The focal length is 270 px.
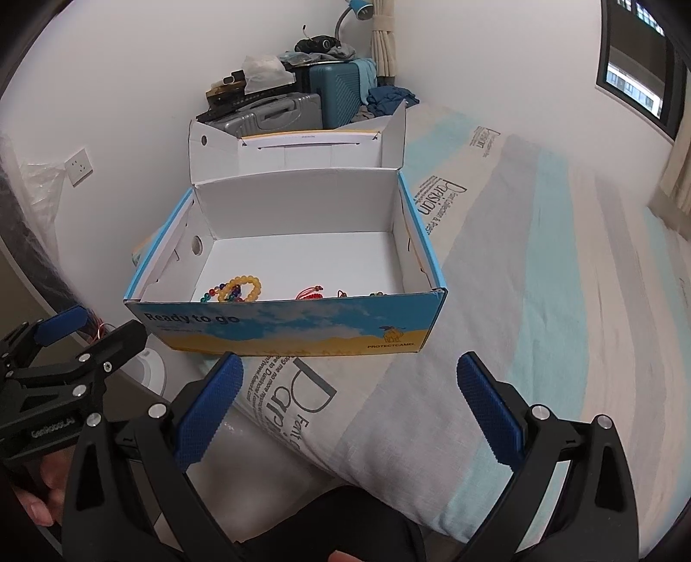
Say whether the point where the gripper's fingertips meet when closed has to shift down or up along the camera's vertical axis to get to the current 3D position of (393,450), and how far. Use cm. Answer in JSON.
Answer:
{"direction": "down", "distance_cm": 14.2}

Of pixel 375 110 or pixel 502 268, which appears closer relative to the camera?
pixel 502 268

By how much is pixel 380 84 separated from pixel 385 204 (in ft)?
3.518

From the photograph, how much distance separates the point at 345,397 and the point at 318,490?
2.060 ft

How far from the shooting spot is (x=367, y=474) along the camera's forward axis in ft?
0.752

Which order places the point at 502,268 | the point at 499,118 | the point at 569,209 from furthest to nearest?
the point at 499,118 > the point at 569,209 > the point at 502,268

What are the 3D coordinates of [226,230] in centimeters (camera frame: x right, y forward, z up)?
(-22.2, 43.1, 9.2)

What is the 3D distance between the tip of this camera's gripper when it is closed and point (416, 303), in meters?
0.118

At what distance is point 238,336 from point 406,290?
0.738ft

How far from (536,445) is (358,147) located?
624 millimetres

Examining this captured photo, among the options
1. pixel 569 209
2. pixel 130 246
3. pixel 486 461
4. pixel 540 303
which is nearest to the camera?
pixel 486 461

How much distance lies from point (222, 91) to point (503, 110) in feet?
3.771

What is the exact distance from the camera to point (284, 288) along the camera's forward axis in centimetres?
37.3

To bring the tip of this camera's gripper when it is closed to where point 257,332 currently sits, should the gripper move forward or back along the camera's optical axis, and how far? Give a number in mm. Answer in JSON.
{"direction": "forward", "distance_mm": 129}

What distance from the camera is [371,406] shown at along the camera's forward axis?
27.1 centimetres

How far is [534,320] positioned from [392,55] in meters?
1.268

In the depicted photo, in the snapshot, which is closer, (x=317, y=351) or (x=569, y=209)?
(x=317, y=351)

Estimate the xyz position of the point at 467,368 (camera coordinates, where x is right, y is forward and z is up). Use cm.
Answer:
(4.7, 9.7, -3.5)

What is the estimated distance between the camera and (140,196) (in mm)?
687

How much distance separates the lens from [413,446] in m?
0.239

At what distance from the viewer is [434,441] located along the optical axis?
24.1 centimetres

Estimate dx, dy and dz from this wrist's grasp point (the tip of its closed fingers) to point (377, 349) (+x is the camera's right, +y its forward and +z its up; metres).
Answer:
(0.029, 0.171, -0.041)

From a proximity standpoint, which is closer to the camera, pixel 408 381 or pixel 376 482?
pixel 376 482

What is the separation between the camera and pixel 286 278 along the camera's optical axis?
38.6 centimetres

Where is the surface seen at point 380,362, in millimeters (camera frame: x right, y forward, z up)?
(34, 304, -96)

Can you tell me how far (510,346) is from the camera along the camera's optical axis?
1.015 feet

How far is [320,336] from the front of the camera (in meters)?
0.270
